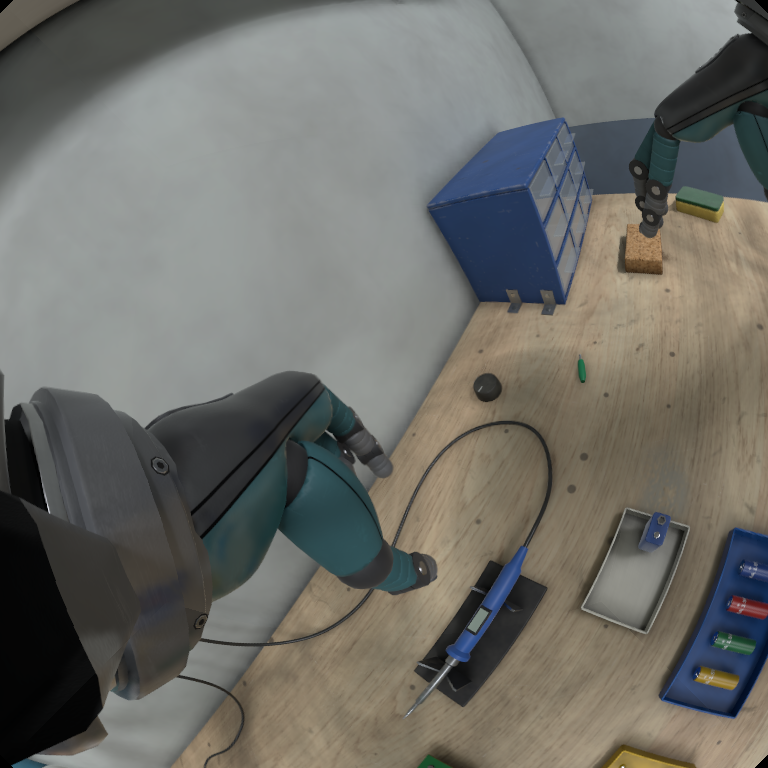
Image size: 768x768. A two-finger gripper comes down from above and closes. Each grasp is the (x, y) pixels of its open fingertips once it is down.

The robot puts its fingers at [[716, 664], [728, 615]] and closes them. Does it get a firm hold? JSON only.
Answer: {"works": false, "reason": "blocked"}

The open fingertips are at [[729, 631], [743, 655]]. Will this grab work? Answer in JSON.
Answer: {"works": false, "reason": "finger_hits_object"}

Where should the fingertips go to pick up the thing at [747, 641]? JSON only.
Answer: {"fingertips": [[721, 661], [739, 623]]}

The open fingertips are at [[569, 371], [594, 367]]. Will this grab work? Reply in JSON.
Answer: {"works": true}

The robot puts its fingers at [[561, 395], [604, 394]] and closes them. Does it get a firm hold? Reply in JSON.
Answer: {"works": false, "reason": "misses"}

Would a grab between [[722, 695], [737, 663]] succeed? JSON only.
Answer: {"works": true}

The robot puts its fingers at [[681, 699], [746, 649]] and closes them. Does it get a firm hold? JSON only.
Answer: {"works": false, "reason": "blocked"}

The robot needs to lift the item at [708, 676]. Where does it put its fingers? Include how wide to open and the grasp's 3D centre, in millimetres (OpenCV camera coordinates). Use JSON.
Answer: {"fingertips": [[703, 695], [723, 657]], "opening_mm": 37, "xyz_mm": [275, 245, 75]}

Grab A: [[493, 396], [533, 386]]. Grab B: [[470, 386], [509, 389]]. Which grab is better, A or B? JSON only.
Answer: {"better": "B", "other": "finger_hits_object"}

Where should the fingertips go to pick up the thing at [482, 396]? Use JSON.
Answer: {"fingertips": [[470, 400], [508, 378]]}

